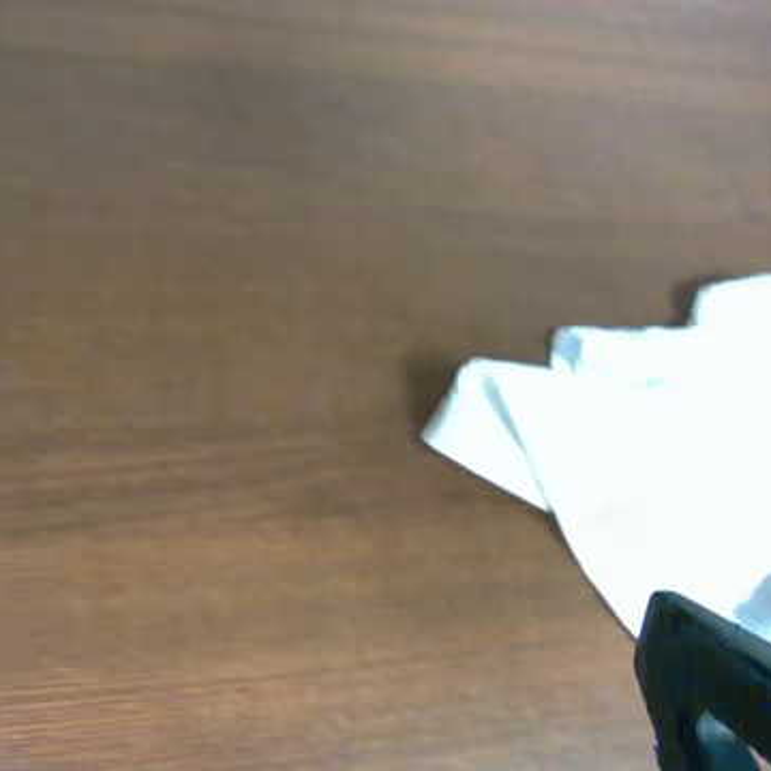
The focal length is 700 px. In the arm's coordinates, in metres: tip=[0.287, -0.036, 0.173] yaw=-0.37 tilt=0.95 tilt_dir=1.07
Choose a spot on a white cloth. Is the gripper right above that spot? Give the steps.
White cloth: at (744, 448)
Going straight down, the gripper lands at: (211, 706)
Gap right in the picture ≈ 0.266 m
Gap up in the picture ≈ 0.126 m
Picture right, in the arm's axes = (cos(yaw), sin(yaw)) = (cos(-0.37), sin(-0.37)) = (0.932, -0.362)
Picture up, in the arm's axes = (-sin(yaw), cos(yaw)) = (0.362, 0.932)
Move = gap right × picture right + gap up × picture up = 0.266 × (0.932, -0.362) + 0.126 × (0.362, 0.932) = (0.294, 0.021) m
Target = tip + move = (0.287, -0.036) + (0.294, 0.021) = (0.581, -0.015) m
Distance to move = √(0.294² + 0.021²) = 0.295 m
Lined up (within 0.02 m)? 0.295 ≥ 0.02, so no
